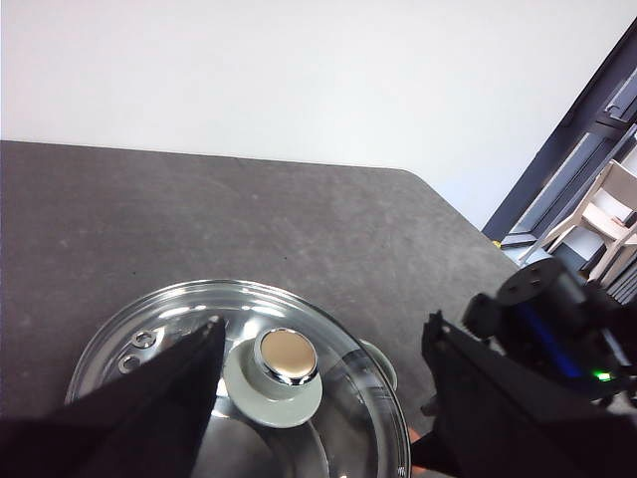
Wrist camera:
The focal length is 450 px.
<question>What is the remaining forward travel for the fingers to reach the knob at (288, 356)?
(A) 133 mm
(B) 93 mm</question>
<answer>(A) 133 mm</answer>
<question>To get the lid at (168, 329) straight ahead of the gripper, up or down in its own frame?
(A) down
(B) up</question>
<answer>(A) down</answer>
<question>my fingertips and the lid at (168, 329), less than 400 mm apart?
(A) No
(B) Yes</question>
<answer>(B) Yes</answer>
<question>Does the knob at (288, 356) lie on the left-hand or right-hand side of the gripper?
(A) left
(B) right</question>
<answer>(A) left</answer>
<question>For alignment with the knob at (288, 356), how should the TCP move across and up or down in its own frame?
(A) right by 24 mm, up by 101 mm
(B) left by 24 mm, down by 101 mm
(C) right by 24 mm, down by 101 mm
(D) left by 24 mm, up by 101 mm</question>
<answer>(B) left by 24 mm, down by 101 mm</answer>
